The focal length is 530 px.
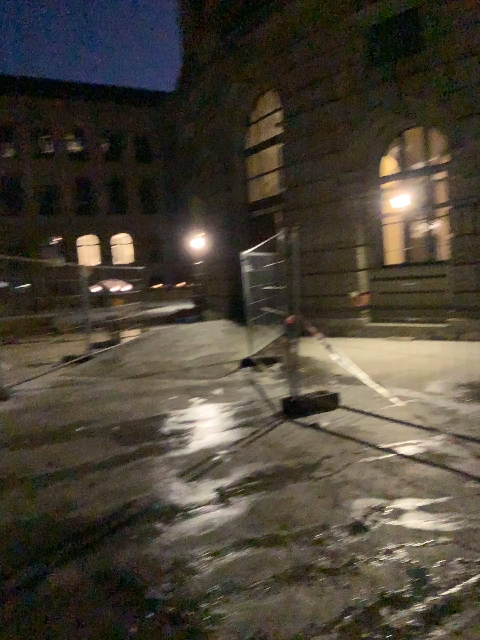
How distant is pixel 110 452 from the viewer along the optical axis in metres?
4.71

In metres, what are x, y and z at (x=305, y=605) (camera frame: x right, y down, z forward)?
(0.30, 1.31, 2.39)

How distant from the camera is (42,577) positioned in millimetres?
2709

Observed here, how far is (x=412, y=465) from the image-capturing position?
3982 mm

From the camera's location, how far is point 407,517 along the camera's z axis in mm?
3162

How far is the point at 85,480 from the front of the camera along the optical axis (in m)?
4.08

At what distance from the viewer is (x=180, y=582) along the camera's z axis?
2.61 meters

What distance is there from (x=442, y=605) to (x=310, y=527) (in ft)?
3.03

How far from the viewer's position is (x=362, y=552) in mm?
2799

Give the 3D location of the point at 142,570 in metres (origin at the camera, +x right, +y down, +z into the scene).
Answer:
(-0.50, 1.32, 2.74)

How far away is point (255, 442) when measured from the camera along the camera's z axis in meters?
4.75

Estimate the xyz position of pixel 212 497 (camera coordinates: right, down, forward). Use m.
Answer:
(-0.18, 1.26, 3.63)

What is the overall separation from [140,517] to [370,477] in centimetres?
163

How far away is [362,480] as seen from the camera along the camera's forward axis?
3.77 metres
